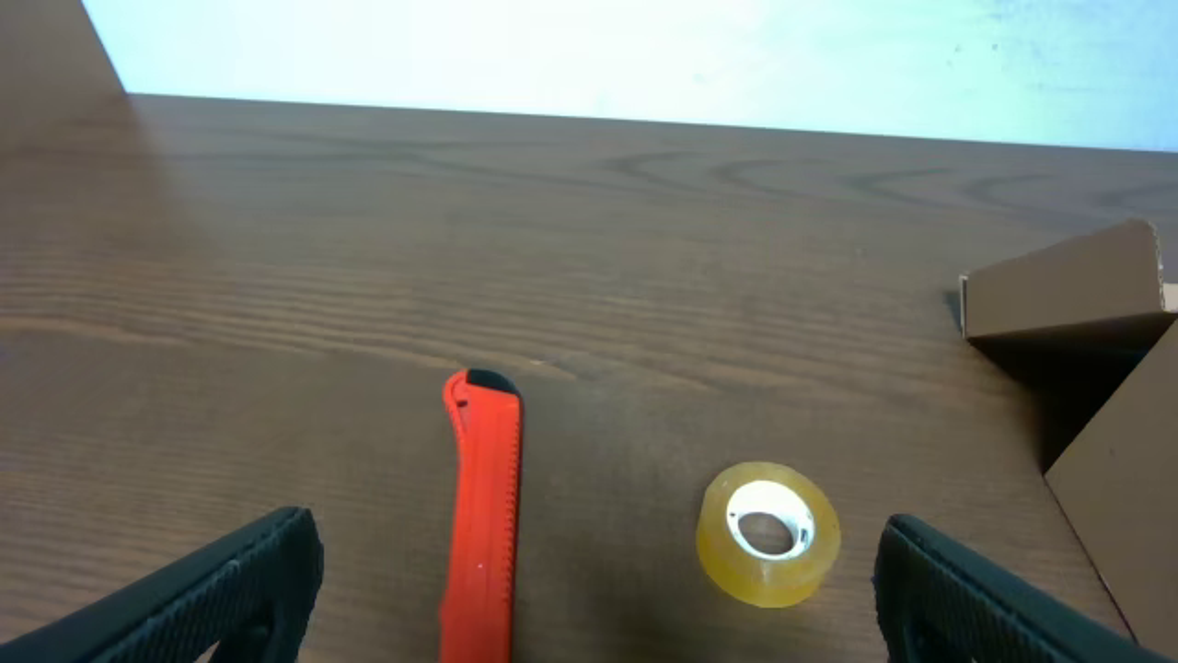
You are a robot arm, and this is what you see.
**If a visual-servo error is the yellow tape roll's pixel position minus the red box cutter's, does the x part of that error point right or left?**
right

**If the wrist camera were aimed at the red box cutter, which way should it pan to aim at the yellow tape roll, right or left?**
right

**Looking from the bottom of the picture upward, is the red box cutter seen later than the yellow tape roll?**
yes

